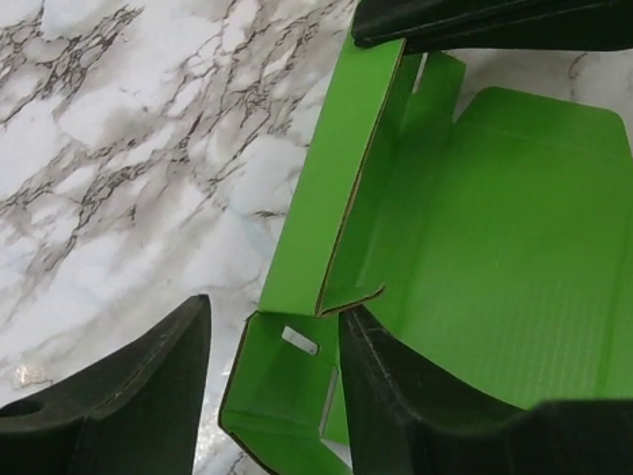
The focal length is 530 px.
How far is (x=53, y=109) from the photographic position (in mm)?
266

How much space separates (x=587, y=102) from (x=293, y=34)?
0.14 metres

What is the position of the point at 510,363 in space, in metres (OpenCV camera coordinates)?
(0.078, 0.051, 0.217)

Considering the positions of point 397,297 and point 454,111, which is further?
point 454,111

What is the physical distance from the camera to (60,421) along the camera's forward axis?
6.3 cm

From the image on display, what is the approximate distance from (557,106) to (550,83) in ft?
0.04

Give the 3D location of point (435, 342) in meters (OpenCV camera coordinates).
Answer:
(0.049, 0.044, 0.222)

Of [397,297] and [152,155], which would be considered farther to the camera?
[152,155]

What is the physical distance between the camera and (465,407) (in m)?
0.07

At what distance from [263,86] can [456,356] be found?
0.506 feet

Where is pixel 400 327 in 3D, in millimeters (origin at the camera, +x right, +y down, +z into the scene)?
(35, 38, 224)

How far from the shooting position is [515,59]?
255mm

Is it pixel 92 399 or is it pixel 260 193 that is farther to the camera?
pixel 260 193

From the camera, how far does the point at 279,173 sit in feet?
0.81

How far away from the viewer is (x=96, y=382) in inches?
3.33

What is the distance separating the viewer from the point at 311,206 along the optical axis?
0.13 meters

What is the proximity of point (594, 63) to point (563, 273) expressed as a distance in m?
0.10

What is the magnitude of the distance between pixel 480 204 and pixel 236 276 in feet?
0.37

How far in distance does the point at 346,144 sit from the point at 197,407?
2.83 inches

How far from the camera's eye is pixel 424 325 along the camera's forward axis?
0.735ft

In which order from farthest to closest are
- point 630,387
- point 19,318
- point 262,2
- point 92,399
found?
point 262,2 → point 19,318 → point 630,387 → point 92,399

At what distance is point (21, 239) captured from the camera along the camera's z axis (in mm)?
248

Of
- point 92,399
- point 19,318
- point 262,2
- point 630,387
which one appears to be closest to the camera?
point 92,399
